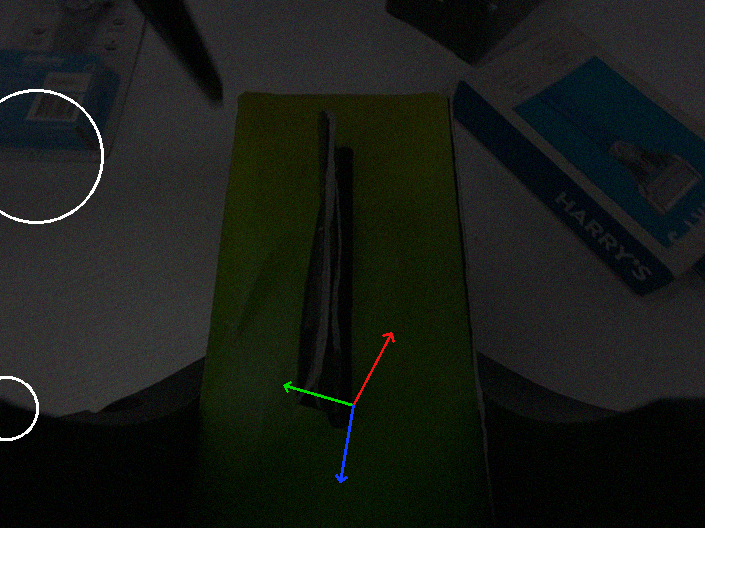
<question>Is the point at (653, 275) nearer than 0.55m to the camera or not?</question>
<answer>yep</answer>
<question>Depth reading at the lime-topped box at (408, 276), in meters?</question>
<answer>around 0.082m</answer>
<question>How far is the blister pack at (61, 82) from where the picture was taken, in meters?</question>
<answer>around 0.306m</answer>
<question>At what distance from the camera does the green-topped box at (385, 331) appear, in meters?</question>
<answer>around 0.078m</answer>
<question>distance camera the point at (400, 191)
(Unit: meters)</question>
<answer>around 0.090m</answer>
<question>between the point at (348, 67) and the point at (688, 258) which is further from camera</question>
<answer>the point at (348, 67)</answer>
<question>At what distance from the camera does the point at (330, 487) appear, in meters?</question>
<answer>around 0.068m</answer>
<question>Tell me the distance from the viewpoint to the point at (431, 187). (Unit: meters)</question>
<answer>around 0.090m</answer>
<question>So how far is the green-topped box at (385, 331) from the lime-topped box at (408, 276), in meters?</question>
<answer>around 0.012m</answer>
